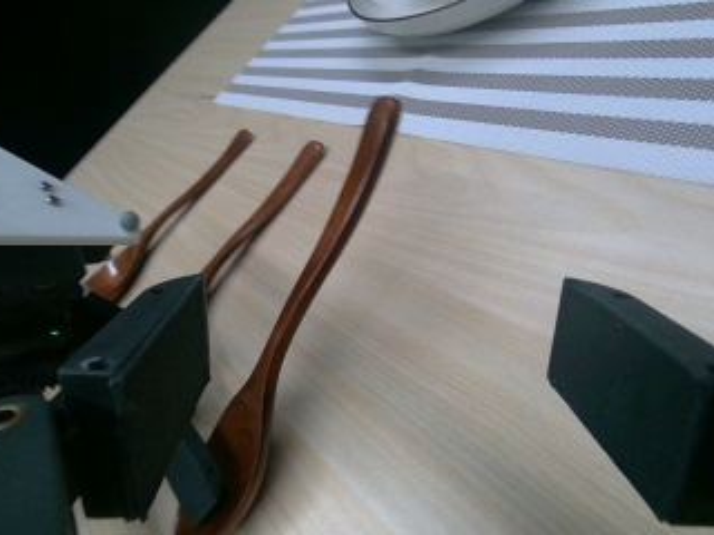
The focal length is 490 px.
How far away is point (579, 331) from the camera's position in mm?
92

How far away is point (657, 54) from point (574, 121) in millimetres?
43

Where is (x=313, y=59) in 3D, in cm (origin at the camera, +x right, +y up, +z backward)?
(-3.5, 16.6, -38.4)

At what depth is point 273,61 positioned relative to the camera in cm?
42.6

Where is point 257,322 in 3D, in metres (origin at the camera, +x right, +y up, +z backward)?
(-0.050, -0.027, -0.240)

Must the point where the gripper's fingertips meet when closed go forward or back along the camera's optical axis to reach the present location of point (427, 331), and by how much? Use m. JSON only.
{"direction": "forward", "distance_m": 0.075}

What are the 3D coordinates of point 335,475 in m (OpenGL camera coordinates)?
(-0.008, -0.074, -0.173)

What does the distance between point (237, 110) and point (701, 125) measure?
1.080ft

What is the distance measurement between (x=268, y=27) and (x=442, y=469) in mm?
465

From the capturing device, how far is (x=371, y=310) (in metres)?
0.208

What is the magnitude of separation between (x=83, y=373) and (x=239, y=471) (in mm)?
133

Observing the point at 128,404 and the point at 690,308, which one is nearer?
the point at 128,404

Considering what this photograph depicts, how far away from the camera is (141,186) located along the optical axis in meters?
0.420

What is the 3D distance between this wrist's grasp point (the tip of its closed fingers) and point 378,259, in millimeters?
111

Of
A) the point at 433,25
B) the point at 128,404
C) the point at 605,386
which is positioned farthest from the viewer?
the point at 433,25

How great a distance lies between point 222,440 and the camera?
0.191 metres

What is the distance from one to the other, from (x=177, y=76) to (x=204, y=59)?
42 millimetres

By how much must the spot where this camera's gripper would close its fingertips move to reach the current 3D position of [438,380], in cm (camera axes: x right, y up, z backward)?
(2.6, -3.4, -6.2)

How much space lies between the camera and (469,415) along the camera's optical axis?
0.161 metres

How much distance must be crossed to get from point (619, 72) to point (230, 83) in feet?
1.122

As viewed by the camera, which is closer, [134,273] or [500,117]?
[500,117]

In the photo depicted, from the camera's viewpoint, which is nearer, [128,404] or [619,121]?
[128,404]

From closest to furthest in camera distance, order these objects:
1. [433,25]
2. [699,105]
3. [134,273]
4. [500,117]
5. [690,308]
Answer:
1. [690,308]
2. [699,105]
3. [500,117]
4. [433,25]
5. [134,273]

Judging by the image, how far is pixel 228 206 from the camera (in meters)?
0.320

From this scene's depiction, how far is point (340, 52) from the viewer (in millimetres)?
365

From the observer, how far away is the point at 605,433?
3.36 inches

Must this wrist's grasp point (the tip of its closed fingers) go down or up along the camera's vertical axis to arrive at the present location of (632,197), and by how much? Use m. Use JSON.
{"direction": "up", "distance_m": 0.032}
